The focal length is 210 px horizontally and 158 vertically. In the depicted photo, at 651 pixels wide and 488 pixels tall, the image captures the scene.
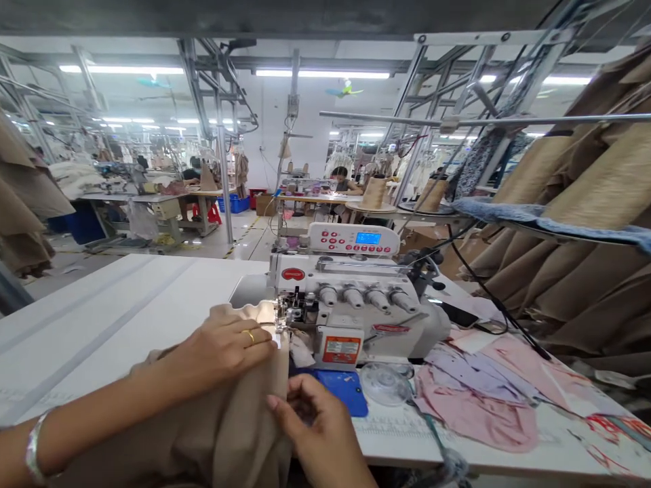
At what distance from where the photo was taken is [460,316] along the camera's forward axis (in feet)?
3.21

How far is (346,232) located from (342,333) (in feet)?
0.68

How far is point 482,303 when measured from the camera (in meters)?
0.63

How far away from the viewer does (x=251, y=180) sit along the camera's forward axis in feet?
14.15

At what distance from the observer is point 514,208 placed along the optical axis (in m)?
0.41

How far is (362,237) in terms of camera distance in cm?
37.8

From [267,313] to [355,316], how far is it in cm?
13.6

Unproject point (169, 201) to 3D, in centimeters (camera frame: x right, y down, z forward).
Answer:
(-153.0, -55.5, 183.0)

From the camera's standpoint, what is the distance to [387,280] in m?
0.33

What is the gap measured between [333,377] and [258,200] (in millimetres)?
4352

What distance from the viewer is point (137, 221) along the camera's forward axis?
5.576ft

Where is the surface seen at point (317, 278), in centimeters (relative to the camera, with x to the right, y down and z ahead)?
(-1.4, 6.7, 31.6)

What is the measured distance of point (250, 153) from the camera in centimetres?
395.0

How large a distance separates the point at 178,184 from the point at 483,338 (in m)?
2.46

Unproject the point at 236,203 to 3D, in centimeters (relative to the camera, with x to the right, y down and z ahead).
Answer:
(-187.6, -113.6, 418.0)

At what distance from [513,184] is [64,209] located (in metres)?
1.35

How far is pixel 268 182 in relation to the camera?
4.04 metres

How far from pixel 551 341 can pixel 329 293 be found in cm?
66.8
